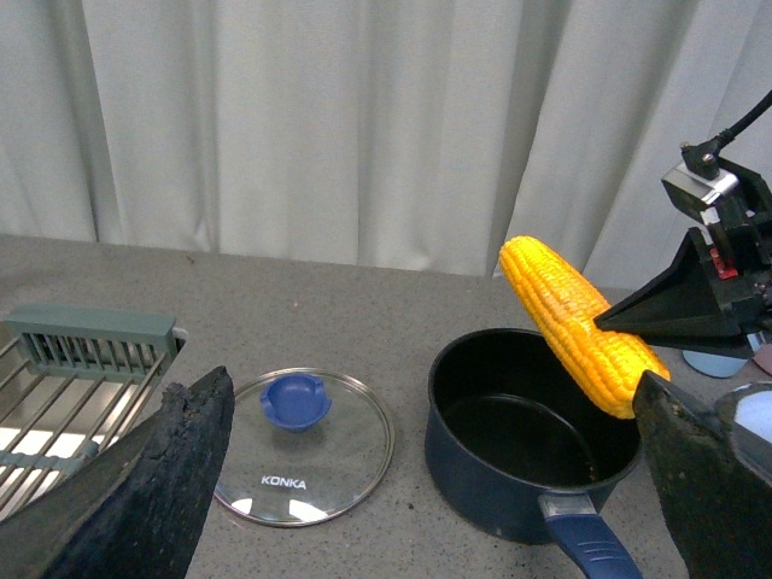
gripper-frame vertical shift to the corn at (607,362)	down 4.1 inches
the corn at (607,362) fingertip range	8.3 inches
